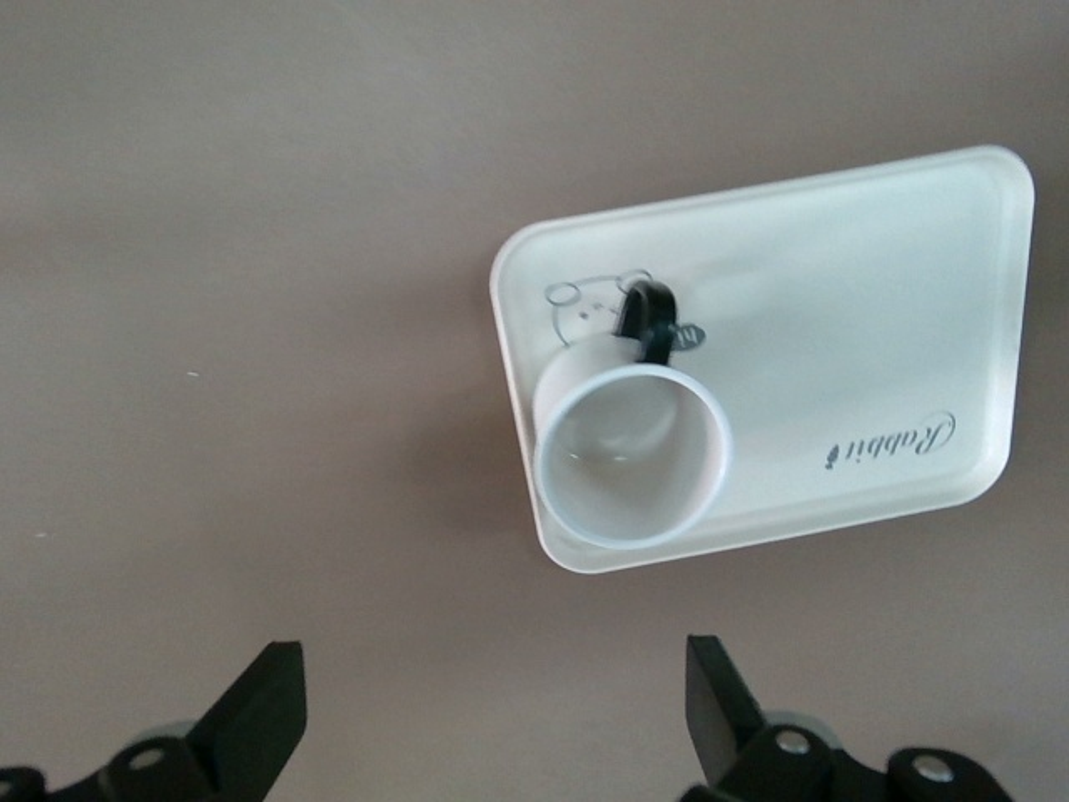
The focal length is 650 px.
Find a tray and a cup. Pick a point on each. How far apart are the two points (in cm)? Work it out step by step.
Tray: at (871, 303), depth ≈ 38.0 cm
Cup: at (632, 460), depth ≈ 39.6 cm
Difference across the image ≈ 16.8 cm
Depth difference = 39.6 - 38.0 = 1.6 cm
Total distance = √(difference across the image² + depth difference²) = √(16.8² + 1.6²) = 16.9 cm
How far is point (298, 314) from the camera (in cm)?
35.7
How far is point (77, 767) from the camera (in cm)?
44.5
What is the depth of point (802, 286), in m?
0.373
